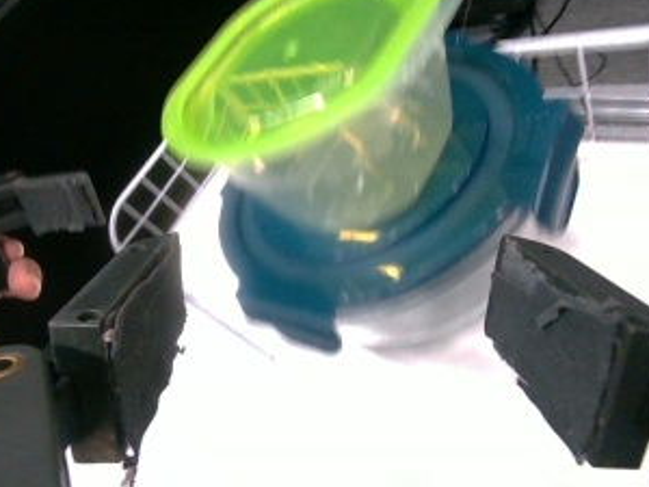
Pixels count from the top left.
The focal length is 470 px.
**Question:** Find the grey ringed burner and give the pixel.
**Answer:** I can't see the grey ringed burner here.

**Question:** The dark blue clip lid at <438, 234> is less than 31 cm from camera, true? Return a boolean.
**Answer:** True

